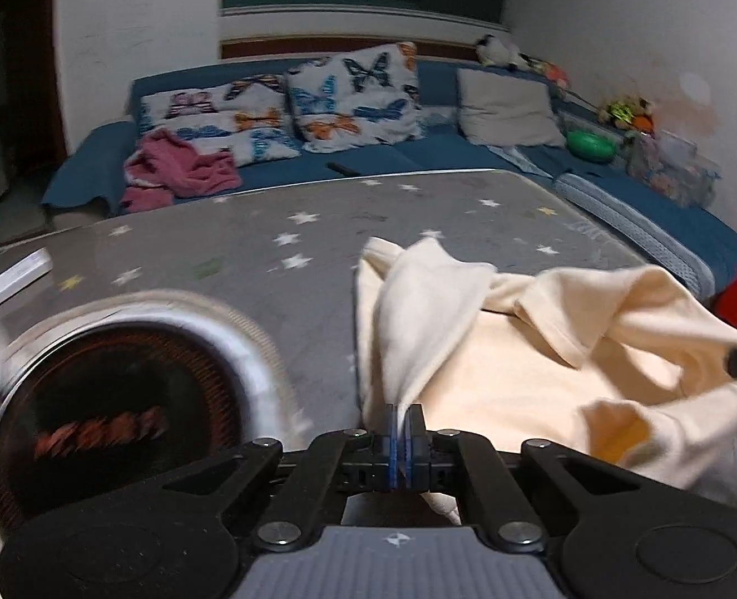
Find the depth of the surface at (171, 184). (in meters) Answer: Along the camera's viewing axis, the surface at (171, 184) is 1.189 m out.
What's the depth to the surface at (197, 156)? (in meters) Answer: The surface at (197, 156) appears at a camera distance of 1.310 m.
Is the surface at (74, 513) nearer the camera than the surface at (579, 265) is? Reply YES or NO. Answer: YES
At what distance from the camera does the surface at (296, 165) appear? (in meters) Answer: Measured from the camera, the surface at (296, 165) is 1.494 m away.
